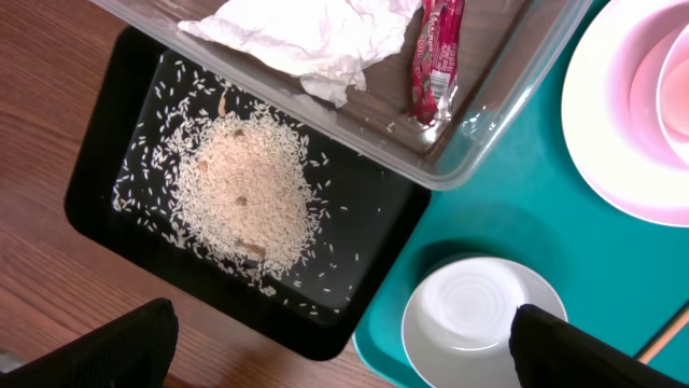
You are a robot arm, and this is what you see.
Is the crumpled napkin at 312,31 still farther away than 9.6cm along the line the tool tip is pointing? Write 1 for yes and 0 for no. 1
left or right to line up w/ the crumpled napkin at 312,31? Left
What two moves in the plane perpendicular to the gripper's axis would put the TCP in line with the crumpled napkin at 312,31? 2.4cm left and 6.5cm up
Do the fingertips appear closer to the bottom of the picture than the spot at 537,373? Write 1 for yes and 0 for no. 0
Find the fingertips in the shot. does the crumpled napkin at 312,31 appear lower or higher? Higher
